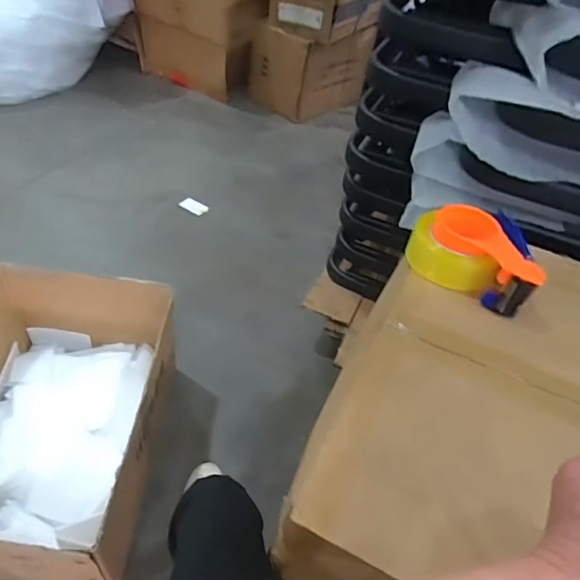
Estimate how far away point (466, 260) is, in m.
0.555
